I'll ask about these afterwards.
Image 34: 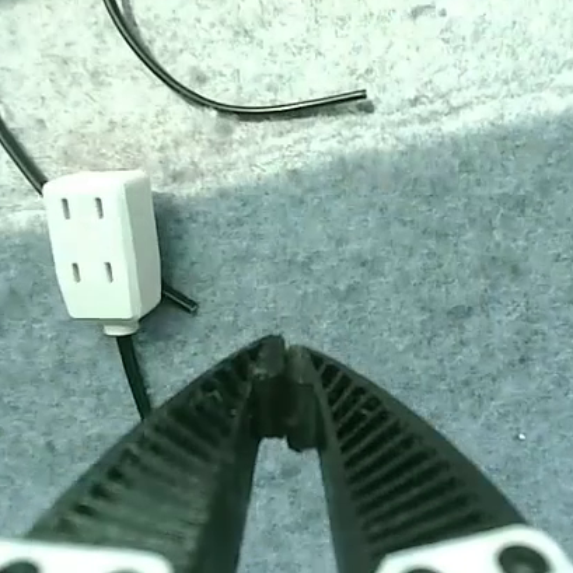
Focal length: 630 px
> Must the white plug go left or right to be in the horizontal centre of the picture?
right
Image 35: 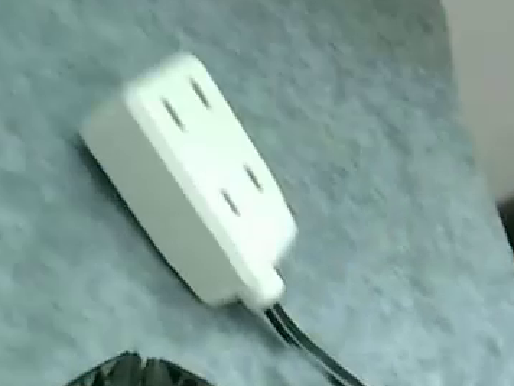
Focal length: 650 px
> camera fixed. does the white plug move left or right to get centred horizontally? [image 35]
right
